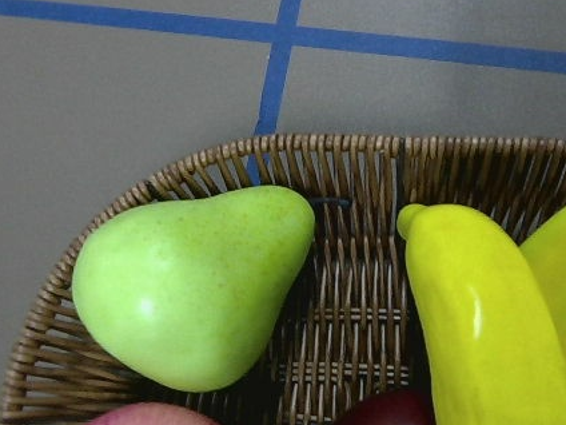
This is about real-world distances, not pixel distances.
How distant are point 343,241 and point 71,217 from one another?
13.3cm

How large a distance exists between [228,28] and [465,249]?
0.589 ft

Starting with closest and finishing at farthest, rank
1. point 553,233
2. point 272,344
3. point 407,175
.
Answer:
point 553,233
point 407,175
point 272,344

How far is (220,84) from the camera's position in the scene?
0.989 ft

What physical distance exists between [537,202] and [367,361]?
0.096m

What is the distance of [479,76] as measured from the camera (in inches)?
10.86

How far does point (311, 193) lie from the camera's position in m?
0.258

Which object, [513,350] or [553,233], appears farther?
[553,233]

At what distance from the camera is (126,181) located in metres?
0.303

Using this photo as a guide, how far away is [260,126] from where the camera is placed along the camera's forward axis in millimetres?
293

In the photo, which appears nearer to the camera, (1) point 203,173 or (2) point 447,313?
(2) point 447,313

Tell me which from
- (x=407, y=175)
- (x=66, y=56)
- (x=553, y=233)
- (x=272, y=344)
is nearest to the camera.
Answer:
(x=553, y=233)

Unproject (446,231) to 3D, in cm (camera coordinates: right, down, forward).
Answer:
(5.1, 0.6, 18.9)

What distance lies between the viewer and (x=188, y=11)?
31.2 centimetres

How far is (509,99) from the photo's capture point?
0.890 ft

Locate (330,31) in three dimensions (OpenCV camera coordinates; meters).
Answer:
(0.023, -0.086, 0.295)

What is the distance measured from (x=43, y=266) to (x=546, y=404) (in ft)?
0.773

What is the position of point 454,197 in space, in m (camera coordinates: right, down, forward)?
(0.070, -0.006, 0.246)

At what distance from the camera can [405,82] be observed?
28.3 cm

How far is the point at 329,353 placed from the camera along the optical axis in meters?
0.260

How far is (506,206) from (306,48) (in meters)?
0.122

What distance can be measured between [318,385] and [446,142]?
11.4cm

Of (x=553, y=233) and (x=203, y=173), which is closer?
(x=553, y=233)
